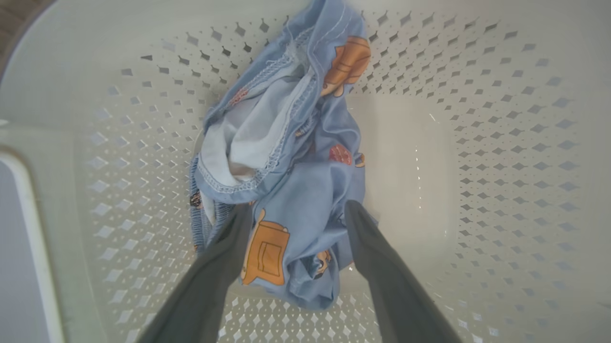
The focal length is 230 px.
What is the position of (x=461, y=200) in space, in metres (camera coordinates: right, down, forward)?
(0.127, 0.026, 0.186)

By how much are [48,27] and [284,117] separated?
96 mm

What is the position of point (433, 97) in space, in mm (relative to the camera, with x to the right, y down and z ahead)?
(91, -49, 163)

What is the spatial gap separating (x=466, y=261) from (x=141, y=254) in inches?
9.50

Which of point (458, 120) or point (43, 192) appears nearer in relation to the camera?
point (43, 192)

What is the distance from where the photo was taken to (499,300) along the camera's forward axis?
0.153m

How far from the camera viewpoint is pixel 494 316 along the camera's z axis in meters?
0.152

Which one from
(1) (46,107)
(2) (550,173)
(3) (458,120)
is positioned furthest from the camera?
(3) (458,120)

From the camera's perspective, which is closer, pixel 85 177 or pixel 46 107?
pixel 46 107

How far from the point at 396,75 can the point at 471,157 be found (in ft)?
0.283

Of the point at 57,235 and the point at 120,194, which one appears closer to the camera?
the point at 57,235

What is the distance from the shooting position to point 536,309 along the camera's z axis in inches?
5.12

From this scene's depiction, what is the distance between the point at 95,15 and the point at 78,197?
92 millimetres

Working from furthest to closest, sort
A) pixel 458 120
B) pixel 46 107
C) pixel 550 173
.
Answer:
pixel 458 120, pixel 550 173, pixel 46 107

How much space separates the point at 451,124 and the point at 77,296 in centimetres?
25.6

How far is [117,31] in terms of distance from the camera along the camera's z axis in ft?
0.285

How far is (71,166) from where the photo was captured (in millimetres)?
115

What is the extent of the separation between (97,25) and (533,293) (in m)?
0.258

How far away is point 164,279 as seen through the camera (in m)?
0.169

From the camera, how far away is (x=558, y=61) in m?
0.098

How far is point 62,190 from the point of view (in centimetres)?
11.2

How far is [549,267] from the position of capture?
12.6cm

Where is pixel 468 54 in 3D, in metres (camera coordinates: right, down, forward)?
(0.085, -0.059, 0.117)
